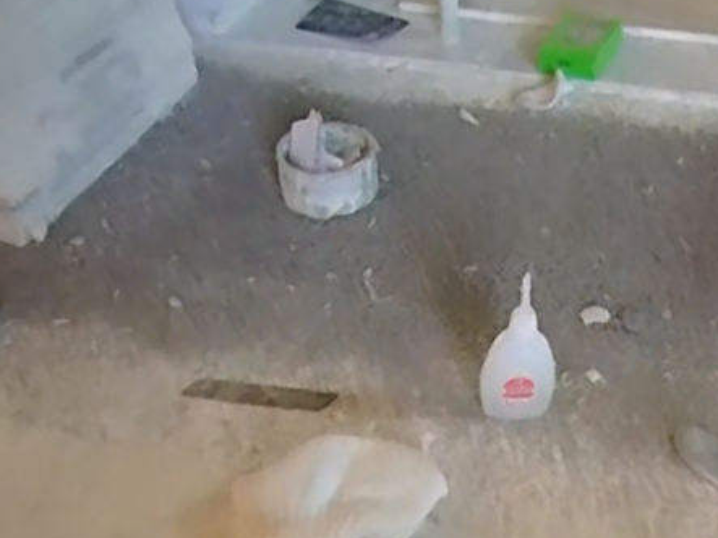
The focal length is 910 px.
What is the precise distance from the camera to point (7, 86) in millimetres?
718

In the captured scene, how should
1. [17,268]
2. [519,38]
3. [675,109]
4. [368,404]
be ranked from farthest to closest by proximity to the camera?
[519,38] > [675,109] > [17,268] > [368,404]

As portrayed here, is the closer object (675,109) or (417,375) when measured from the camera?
(417,375)

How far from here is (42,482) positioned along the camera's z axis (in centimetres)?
55.8

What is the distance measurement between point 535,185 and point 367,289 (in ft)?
0.627

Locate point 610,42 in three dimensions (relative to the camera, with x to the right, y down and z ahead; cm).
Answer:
(25.0, -22.5, 89.8)

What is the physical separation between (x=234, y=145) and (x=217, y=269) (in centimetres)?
18.1

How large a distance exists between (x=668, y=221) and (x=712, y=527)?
297 millimetres

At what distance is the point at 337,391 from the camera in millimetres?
603

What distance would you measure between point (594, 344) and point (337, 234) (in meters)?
0.229

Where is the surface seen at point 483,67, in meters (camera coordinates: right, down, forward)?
(0.126, -0.204, 0.920)

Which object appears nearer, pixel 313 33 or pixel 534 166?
pixel 534 166

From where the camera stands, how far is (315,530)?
473mm

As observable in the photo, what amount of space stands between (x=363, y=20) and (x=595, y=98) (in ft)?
0.945

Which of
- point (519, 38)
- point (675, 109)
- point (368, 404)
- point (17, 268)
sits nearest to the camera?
point (368, 404)

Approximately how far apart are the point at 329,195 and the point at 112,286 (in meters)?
0.184

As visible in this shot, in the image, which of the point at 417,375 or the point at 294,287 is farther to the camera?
the point at 294,287

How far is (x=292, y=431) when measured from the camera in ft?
1.899

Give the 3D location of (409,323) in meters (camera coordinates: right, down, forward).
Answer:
(0.036, 0.039, 0.648)

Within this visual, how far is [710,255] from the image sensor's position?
2.259ft

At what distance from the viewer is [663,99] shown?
86.8 centimetres

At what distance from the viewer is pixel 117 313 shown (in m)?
0.681

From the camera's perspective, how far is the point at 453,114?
0.872 meters
